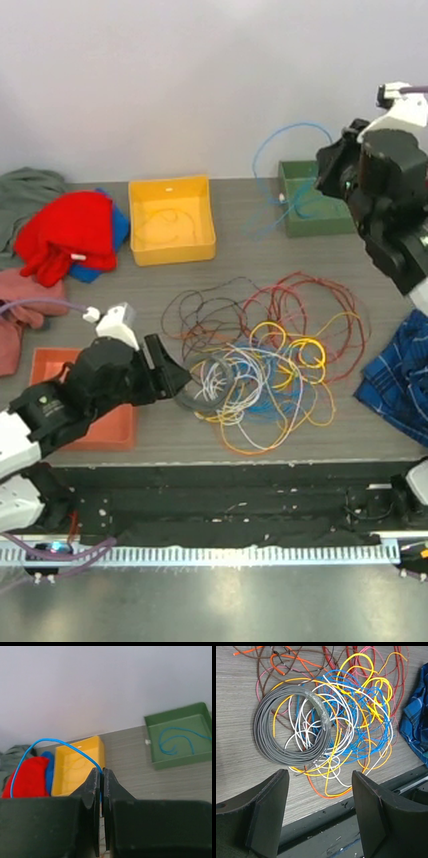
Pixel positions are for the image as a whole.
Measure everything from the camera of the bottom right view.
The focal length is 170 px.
Operator: How close are the fingertips to the tidy grey coil at 270,741, distance-wise?
A. 24 cm
B. 12 cm
Robot: B.
